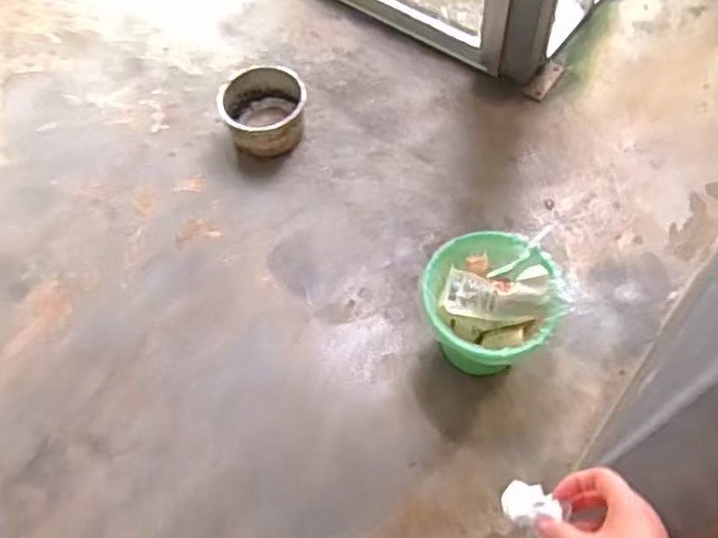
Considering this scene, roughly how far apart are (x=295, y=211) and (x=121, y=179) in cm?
47.8

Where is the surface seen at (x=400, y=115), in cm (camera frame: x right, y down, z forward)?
(10.6, -39.2, 174.6)

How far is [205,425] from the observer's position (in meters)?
1.398

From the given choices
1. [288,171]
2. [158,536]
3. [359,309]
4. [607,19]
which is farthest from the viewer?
[607,19]

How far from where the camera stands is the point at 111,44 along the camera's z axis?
1893 millimetres

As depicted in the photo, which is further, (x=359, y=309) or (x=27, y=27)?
(x=27, y=27)

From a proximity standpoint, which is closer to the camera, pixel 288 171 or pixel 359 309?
pixel 359 309

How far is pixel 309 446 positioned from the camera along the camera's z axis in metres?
1.380

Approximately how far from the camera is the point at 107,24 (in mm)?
1938

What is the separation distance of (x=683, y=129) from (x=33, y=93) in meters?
1.689

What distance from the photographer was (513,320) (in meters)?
1.242

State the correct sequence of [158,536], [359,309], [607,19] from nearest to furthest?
[158,536] < [359,309] < [607,19]

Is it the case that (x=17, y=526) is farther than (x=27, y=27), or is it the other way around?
(x=27, y=27)

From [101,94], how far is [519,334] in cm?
127.6

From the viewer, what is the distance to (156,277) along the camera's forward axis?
1.571 meters

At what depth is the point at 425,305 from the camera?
125.8 centimetres

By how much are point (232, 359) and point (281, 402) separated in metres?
0.145

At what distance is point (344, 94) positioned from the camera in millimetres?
1787

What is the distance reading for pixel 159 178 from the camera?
1695 mm

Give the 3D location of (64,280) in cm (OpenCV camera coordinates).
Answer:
(-68.9, 2.7, 156.8)

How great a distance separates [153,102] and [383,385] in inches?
38.55

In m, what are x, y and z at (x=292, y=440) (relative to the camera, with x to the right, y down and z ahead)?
(-0.134, 0.347, 1.385)

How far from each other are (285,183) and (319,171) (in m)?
0.090
